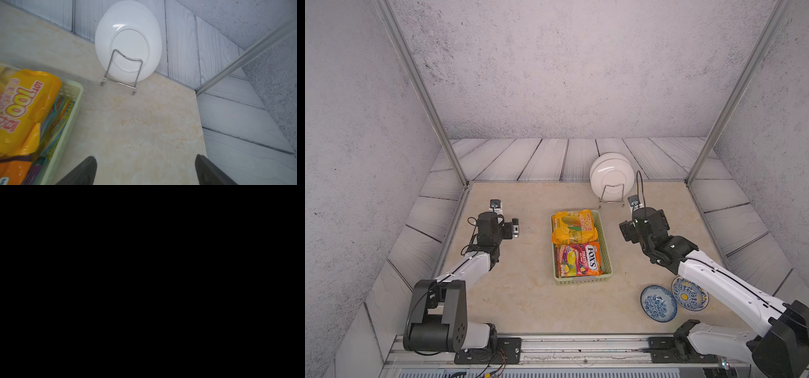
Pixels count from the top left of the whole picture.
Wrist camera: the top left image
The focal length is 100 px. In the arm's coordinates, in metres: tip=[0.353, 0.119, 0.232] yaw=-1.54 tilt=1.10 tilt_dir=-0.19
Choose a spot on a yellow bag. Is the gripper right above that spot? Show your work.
Yellow bag: pixel (27, 103)
Spot straight below the gripper: (112, 167)
Error right in the image ≈ -0.162 m
Error up in the image ≈ 0.073 m
Image right, in the arm's axes = (cos(yaw), sin(yaw)) = (cos(-1.54), sin(-1.54)) = (0.031, -1.000)
Image up, in the arm's axes = (-sin(yaw), cos(yaw)) = (1.000, 0.031)
Move = error right × image right + error up × image up = -0.162 × (0.031, -1.000) + 0.073 × (1.000, 0.031) = (0.068, 0.164) m
New position = tip + move = (0.353, 0.119) + (0.068, 0.164) = (0.421, 0.283) m
Distance to move = √(0.068² + 0.164²) = 0.178 m
Lined up (within 0.02 m)? 0.178 ≥ 0.02, so no
